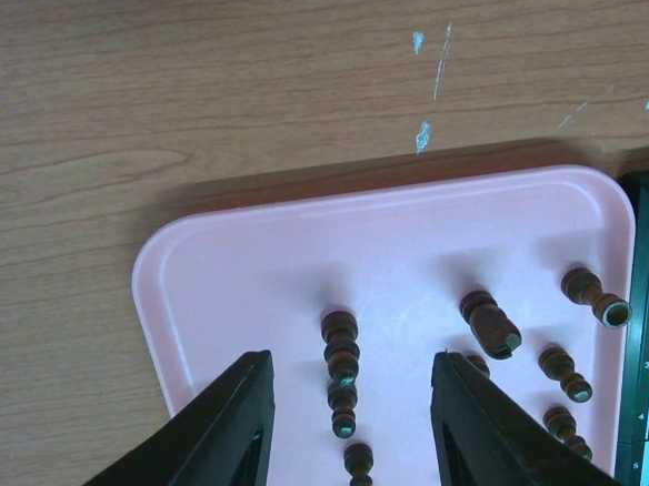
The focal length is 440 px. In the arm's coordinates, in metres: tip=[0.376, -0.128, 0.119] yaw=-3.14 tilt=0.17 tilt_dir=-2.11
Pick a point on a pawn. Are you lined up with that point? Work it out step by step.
Pawn: at (557, 363)
Where the gripper would land: (334, 233)
Offset right in the image ~ 0.109 m
Offset up in the image ~ -0.068 m
Image right, in the arm's axes = (cos(yaw), sin(yaw)) = (cos(-3.14), sin(-3.14)) = (-1.000, -0.002)
Image up, in the arm's axes = (-sin(yaw), cos(yaw)) = (0.002, -1.000)
Move = offset right * image right + offset up * image up = 0.109 * (-1.000, -0.002) + (-0.068) * (0.002, -1.000) = (-0.109, 0.068) m
Target = tip + move = (0.376, -0.128) + (-0.109, 0.068) = (0.267, -0.060) m
Distance to move = sqrt((-0.109)**2 + 0.068**2) = 0.128 m
Lined up (within 0.02 m)? 0.128 >= 0.02, so no
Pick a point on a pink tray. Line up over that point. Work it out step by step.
Pink tray: at (230, 283)
Where the gripper would land: (334, 233)
Offset right in the image ~ -0.047 m
Offset up in the image ~ -0.024 m
Image right, in the arm's axes = (cos(yaw), sin(yaw)) = (cos(-3.14), sin(-3.14)) = (-1.000, -0.002)
Image up, in the arm's axes = (-sin(yaw), cos(yaw)) = (0.002, -1.000)
Move = offset right * image right + offset up * image up = -0.047 * (-1.000, -0.002) + (-0.024) * (0.002, -1.000) = (0.047, 0.024) m
Target = tip + move = (0.376, -0.128) + (0.047, 0.024) = (0.423, -0.104) m
Distance to move = sqrt(0.047**2 + 0.024**2) = 0.053 m
Lined up before moving (within 0.02 m)? 0.053 >= 0.02, so no
